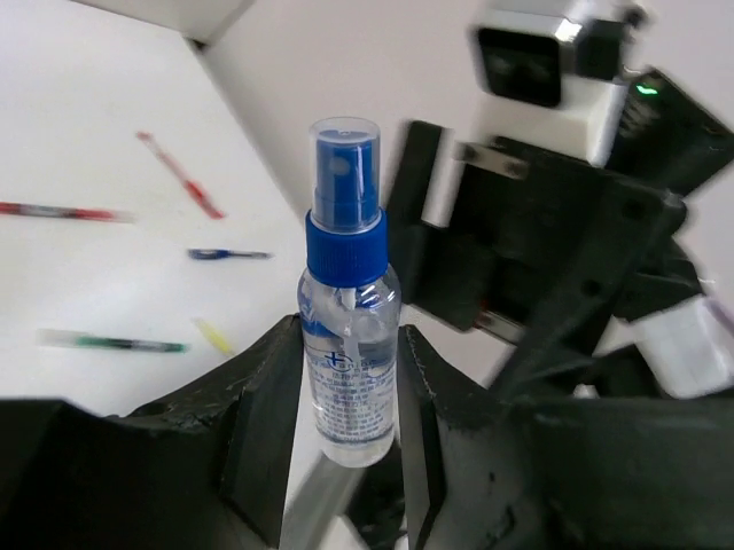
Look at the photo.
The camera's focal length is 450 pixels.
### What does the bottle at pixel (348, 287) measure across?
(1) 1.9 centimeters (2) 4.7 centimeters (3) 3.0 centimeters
3

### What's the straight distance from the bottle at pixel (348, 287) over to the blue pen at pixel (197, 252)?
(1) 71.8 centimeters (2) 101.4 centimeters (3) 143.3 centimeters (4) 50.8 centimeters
4

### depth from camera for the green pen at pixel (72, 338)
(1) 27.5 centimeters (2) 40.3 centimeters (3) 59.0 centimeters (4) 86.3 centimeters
2

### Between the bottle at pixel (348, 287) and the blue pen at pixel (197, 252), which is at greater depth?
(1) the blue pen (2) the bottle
1

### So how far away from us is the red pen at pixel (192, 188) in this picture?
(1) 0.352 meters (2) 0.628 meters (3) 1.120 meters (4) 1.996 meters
2

